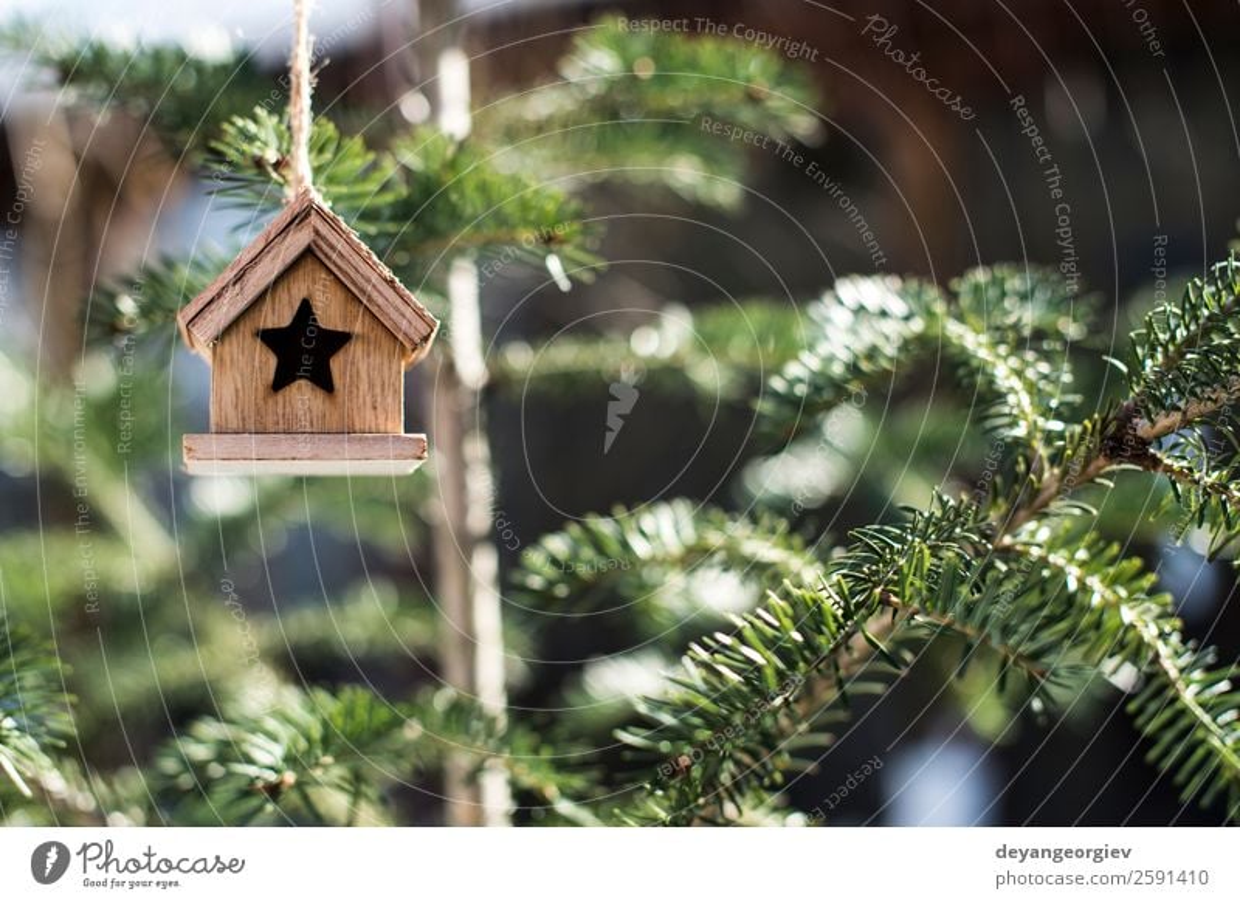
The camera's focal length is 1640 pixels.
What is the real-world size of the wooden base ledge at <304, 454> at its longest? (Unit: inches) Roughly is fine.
2 in.
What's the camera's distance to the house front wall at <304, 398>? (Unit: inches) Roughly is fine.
15 in.
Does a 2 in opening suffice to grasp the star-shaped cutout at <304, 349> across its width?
Yes.
